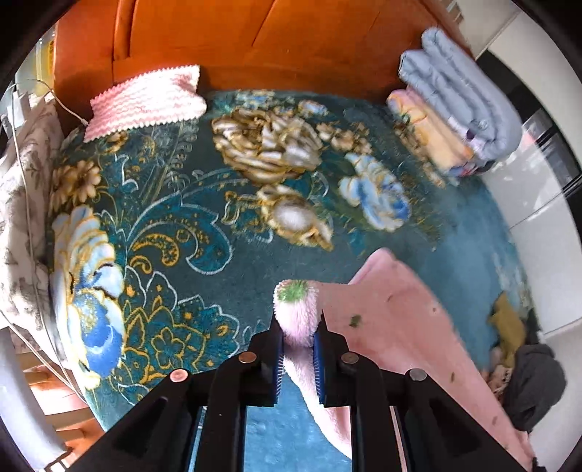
**Question:** What distance is the teal flowered bedspread at (189,225) from the camera at (cm)? Answer in JSON.
**Answer:** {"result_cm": 25.6}

**Question:** In this image, which is closer: the pink knitted pillow at (145,101) or the surface at (341,399)? Answer in JSON.
**Answer:** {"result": "surface at (341,399)"}

**Question:** Is the camera more than 90 centimetres away from the surface at (259,97)? Answer in JSON.
**Answer:** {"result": false}

**Question:** Is the surface at (131,265) out past 30 centimetres from the camera? Answer in JSON.
**Answer:** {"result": false}

**Question:** The surface at (443,236) is it farther from camera than the surface at (423,130)? Answer in JSON.
**Answer:** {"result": false}

**Question:** Tell me which of the surface at (293,184) and the surface at (313,105) sits nearer to the lens. Answer in JSON.
**Answer:** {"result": "surface at (293,184)"}

